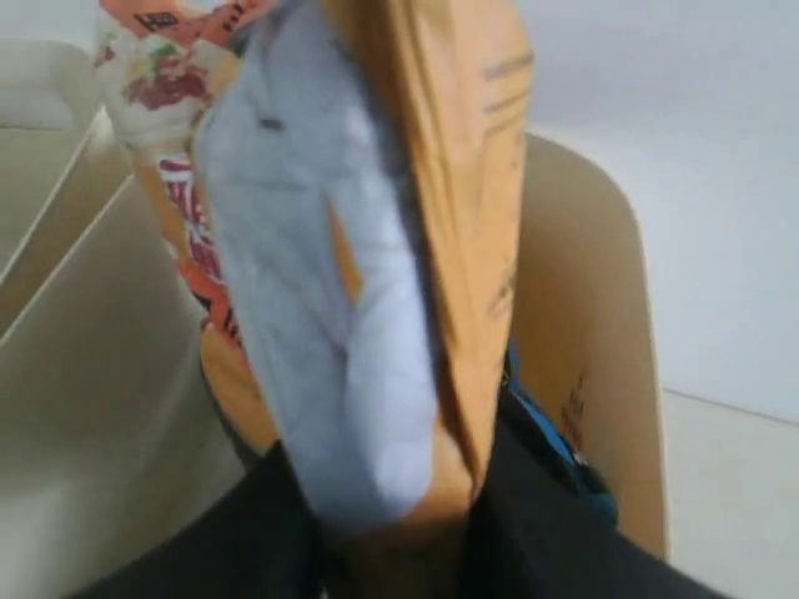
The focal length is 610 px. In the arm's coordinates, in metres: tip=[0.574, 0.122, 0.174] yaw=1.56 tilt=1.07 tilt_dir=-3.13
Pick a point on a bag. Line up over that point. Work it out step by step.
Bag: at (363, 250)
Going straight down, the gripper lands at: (394, 435)
Offset right in the picture ≈ -0.001 m
Offset up in the picture ≈ -0.011 m (measured parallel to the ground, though from here the point appears above the landing spot)
Picture right, in the arm's axes = (cos(yaw), sin(yaw)) = (cos(1.56), sin(1.56)) = (0.011, 1.000)
Picture up, in the arm's axes = (-sin(yaw), cos(yaw)) = (-1.000, 0.011)
Move = offset right × picture right + offset up × picture up = -0.001 × (0.011, 1.000) + (-0.011) × (-1.000, 0.011) = (0.011, -0.001) m
New position = tip + move = (0.574, 0.122) + (0.011, -0.001) = (0.585, 0.121) m
Distance to move = √(0.011² + (-0.001)²) = 0.011 m
Lined up to begin with (within 0.02 m)? 0.011 < 0.02, so yes
